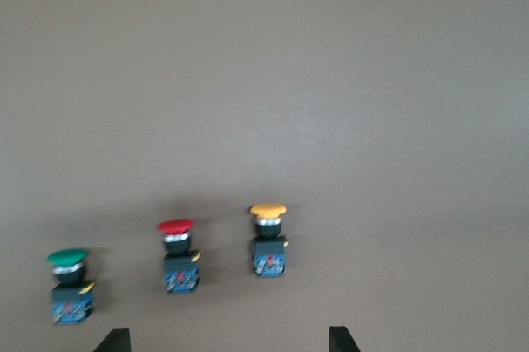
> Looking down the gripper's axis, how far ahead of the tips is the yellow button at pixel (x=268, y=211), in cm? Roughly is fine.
That'd be 22 cm.
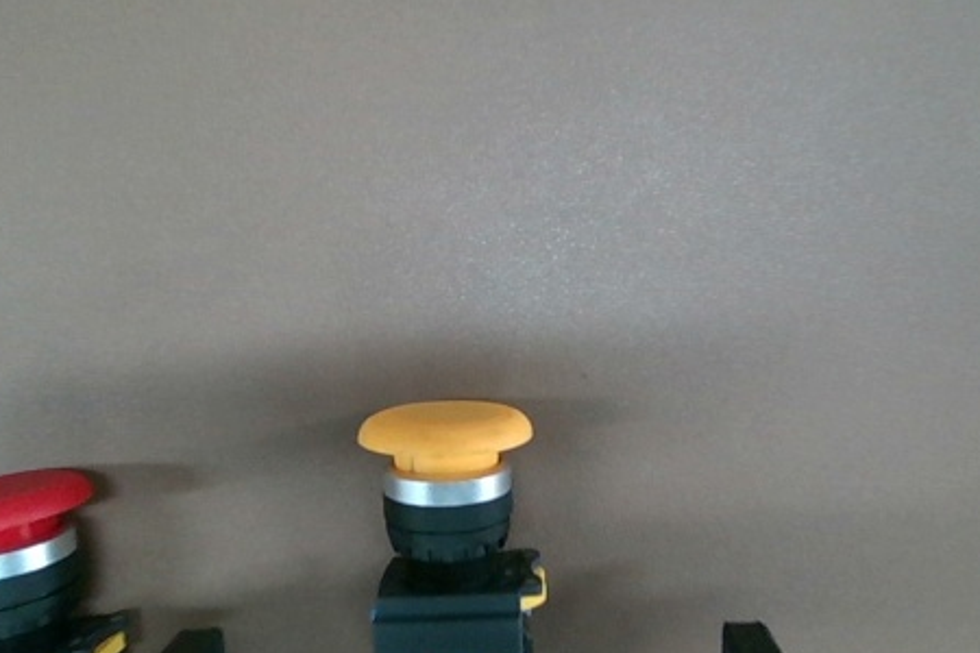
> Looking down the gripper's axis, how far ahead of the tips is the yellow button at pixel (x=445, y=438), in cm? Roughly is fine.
That'd be 3 cm.
